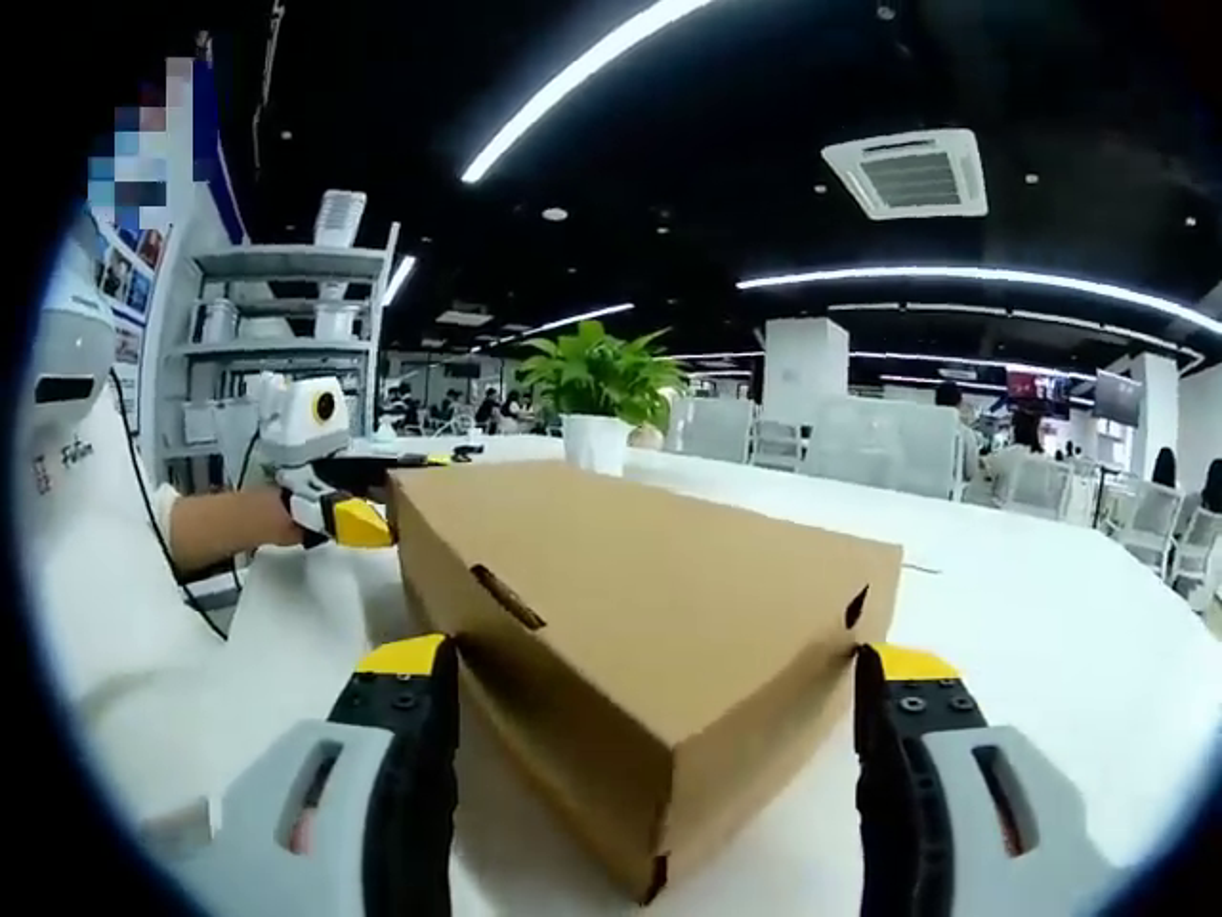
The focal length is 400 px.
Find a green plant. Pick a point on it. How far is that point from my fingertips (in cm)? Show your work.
Where the fingertips would meet: at (676, 628), depth: about 12.8 cm
Green plant: at (587, 371), depth: about 79.5 cm
Forward = object depth - fingertip depth = 79.5 - 12.8 = 66.7 cm
Right of the fingertips: about -12.4 cm
Down from the fingertips: about -24.4 cm
Total distance = sqrt(forward^2 + right^2 + down^2) = sqrt(66.7^2 + (-12.4)^2 + (-24.4)^2) = 72.1 cm
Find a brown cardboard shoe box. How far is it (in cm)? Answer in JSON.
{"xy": [655, 639], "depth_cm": 8.7}
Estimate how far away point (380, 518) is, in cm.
20.5
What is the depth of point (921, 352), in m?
4.64
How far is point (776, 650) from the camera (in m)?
0.08
